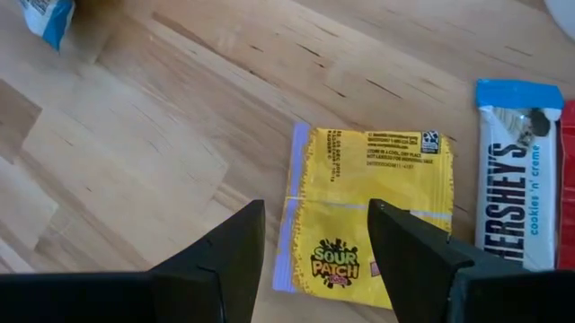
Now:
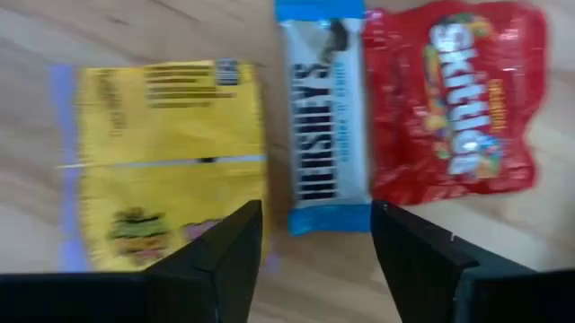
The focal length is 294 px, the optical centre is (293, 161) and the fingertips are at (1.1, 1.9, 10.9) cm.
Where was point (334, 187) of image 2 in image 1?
[520, 256]
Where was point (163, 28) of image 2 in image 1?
[376, 103]
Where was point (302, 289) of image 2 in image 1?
out of view
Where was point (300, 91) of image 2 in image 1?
[496, 167]
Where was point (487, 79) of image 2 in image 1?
out of view
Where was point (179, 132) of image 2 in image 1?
[384, 186]
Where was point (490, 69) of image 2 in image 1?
out of view
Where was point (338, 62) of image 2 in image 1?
[536, 145]
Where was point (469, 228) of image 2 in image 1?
out of view
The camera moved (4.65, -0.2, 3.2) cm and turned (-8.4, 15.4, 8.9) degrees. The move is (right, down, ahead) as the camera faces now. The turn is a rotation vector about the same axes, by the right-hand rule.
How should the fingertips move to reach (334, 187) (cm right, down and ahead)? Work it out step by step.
Same point in image 1: (520, 256)
Lens distortion: small
Corrected for the turn = (520, 256) rotated by (8.4, -15.4, -8.9) degrees = (416, 176)
Parallax in x = 416 - 334 = 82 px
Pixels from centre = 416 - 293 = 123 px
Depth = (focal length * move right - pixels from centre * move ahead) / parallax = (294 * 4.65 - 123 * 3.2) / 82 = (1367.1 - 393.6) / 82 = 973.5 / 82 = 11.9 cm
Right of the camera = (x - centre x) * depth / focal length = (334 - 293) * 11.9 / 294 = 1.7 cm
Down from the camera = (y - centre y) * depth / focal length = (187 - 161) * 11.9 / 294 = 1.1 cm
Offset = (right, down, depth) - fingertips = (1.7, 1.1, 11.9) - (1.1, 1.9, 10.9) = (0.6, -0.8, 1.0) cm
Between the fingers? maybe
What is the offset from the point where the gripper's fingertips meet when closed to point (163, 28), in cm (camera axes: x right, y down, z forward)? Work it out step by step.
Same point in image 1: (376, 103)
Lens distortion: small
Corrected for the turn = (376, 103) rotated by (8.4, -15.4, -8.9) degrees = (283, 53)
Parallax in x = 283 - 163 = 120 px
Pixels from centre = 283 - 293 = -10 px
Depth = (focal length * move right - pixels from centre * move ahead) / parallax = (294 * 4.65 - (-10) * 3.2) / 120 = (1367.1 - (-32)) / 120 = 1399.1 / 120 = 11.7 cm
Right of the camera ≈ -5.3 cm
Down from the camera ≈ -5.4 cm
Offset = (right, down, depth) - fingertips = (-5.3, -5.4, 11.7) - (1.1, 1.9, 10.9) = (-6.4, -7.3, 0.8) cm
Between the fingers? no
